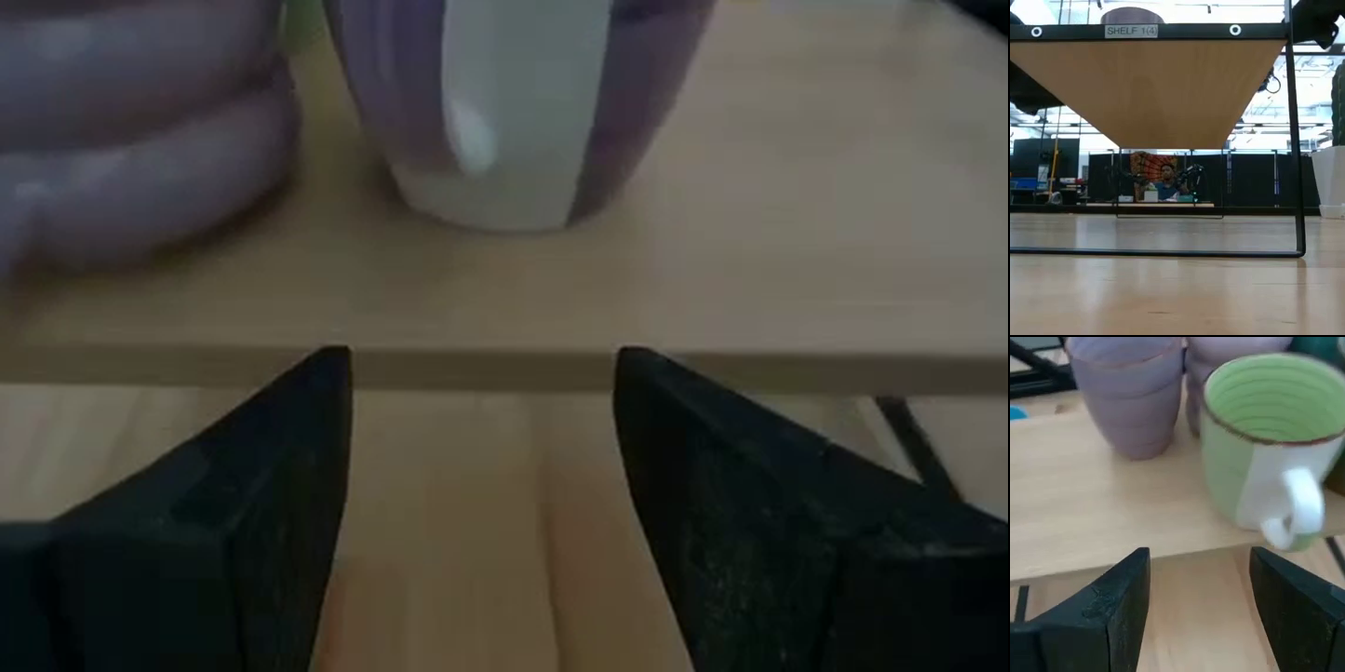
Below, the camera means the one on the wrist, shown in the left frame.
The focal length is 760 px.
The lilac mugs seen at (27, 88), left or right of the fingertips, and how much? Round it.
7 cm left.

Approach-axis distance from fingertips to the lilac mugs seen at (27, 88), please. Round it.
3 cm.

